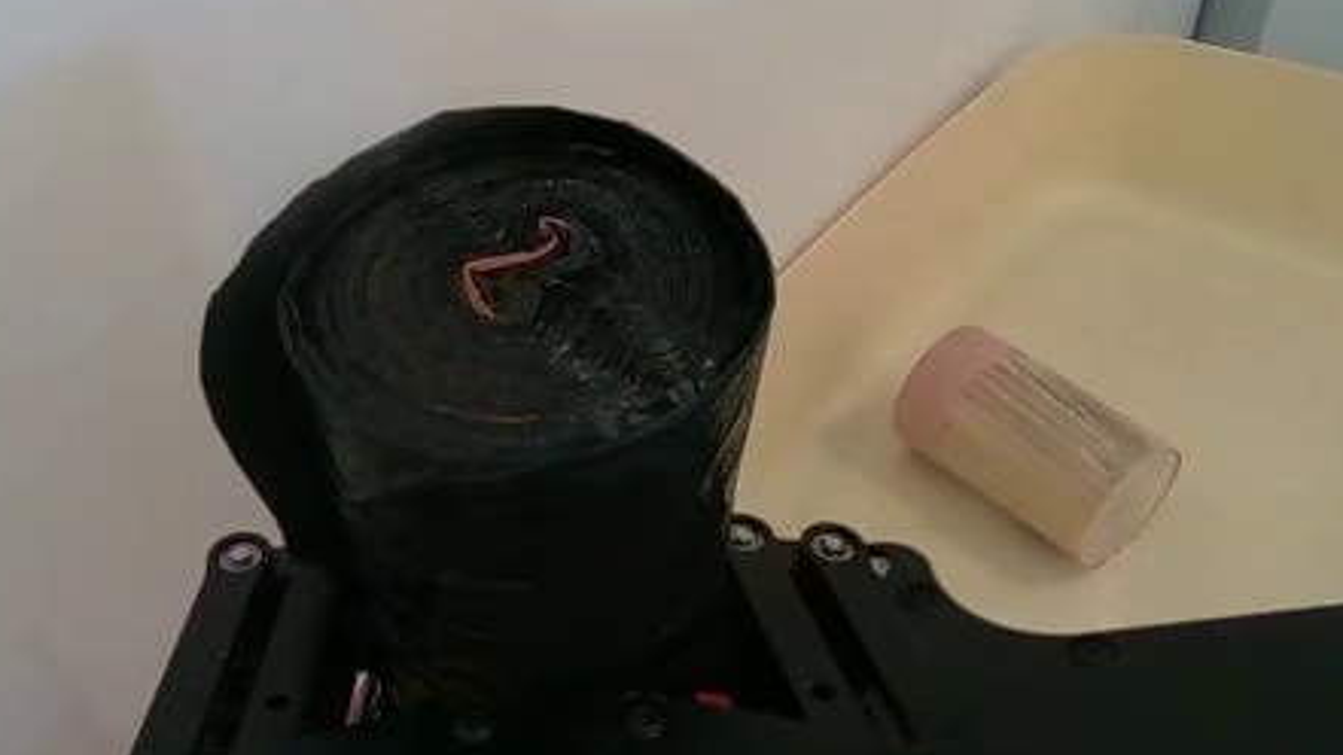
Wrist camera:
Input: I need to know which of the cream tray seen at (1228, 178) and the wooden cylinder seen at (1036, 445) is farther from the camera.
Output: The cream tray.
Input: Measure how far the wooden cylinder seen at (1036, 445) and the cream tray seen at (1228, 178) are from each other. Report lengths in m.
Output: 0.218 meters.
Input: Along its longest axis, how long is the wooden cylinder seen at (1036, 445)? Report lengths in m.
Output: 0.089 meters.
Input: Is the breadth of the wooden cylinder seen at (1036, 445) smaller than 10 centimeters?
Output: Yep.
